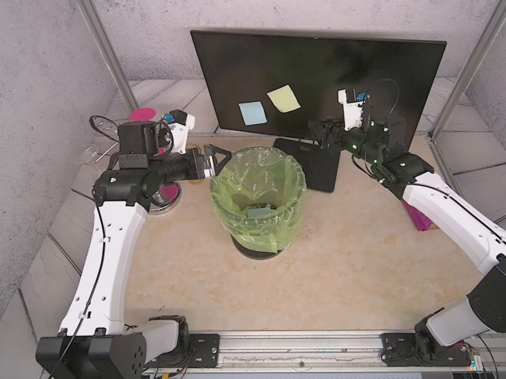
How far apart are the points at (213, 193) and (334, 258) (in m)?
0.42
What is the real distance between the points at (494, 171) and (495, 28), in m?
0.43
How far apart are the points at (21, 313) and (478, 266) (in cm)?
89.5
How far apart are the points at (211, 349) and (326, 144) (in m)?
0.57
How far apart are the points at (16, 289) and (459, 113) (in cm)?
140.3
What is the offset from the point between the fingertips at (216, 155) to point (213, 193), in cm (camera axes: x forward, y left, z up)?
2.6, 1.4, -9.2
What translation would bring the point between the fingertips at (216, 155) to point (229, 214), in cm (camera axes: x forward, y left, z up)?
-1.5, -3.1, -13.5
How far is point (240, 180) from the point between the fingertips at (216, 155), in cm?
14.7
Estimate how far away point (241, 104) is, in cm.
93.7
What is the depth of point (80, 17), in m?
0.87
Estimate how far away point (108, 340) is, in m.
0.37
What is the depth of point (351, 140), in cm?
66.6
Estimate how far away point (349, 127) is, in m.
0.67
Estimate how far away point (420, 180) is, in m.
0.55
